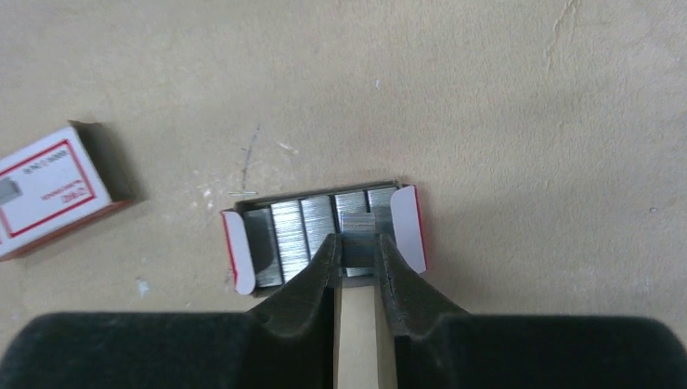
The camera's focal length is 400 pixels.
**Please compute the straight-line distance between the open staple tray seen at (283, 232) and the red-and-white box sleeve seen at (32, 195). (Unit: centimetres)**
10.6 cm

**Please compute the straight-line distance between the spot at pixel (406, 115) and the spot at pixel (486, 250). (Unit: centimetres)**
6.6 cm

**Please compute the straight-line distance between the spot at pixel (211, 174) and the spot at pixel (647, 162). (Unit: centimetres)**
18.4 cm

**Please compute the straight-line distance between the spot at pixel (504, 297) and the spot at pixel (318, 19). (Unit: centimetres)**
14.1 cm

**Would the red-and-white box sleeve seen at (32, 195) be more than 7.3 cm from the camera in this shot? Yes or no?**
Yes.

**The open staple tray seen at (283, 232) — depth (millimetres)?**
Its depth is about 165 mm.

